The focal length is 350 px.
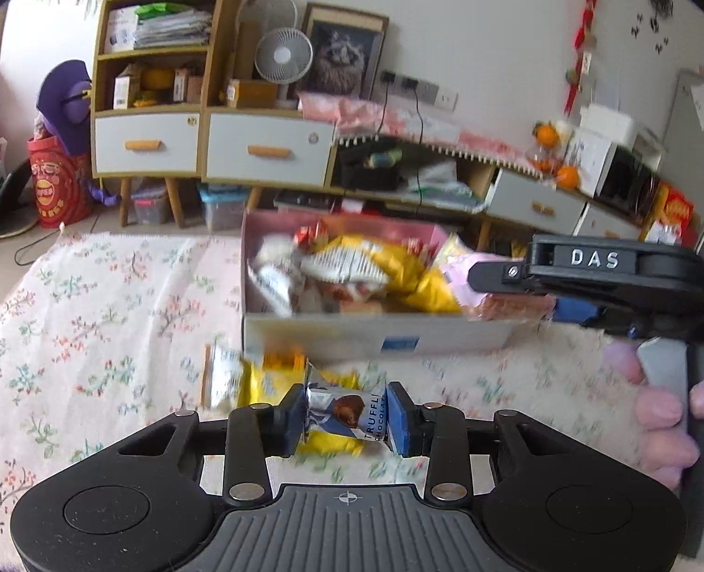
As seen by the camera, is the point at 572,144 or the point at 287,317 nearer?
the point at 287,317

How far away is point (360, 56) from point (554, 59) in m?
0.862

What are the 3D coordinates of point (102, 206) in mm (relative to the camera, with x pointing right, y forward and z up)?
(-923, 1019, 313)

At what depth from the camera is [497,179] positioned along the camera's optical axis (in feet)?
3.440

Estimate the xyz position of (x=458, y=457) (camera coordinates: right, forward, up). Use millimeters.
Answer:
(25, 70, -39)

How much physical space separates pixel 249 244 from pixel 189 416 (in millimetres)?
285

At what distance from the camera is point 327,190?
103.1 cm

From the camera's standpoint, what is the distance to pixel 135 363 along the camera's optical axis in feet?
0.742

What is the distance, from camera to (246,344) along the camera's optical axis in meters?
0.238

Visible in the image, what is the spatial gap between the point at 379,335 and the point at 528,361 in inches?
6.94

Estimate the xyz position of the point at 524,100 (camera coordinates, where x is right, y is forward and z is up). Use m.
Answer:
(0.714, 1.163, 0.785)

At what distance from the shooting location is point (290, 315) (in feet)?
0.822

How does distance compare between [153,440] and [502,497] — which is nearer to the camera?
[502,497]

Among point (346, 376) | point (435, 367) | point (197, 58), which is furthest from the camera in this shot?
point (197, 58)

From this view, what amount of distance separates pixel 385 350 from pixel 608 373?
0.301 m

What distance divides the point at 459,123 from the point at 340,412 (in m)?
1.370

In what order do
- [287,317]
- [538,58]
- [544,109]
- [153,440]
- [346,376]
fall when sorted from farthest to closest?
[544,109], [538,58], [346,376], [287,317], [153,440]

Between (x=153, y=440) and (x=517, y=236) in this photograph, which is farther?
(x=517, y=236)

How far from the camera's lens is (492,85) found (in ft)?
3.702

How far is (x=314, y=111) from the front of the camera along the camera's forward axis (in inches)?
35.31

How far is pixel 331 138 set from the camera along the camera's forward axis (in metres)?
0.932

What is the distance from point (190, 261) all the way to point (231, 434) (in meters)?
0.313

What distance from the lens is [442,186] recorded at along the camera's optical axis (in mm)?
1084
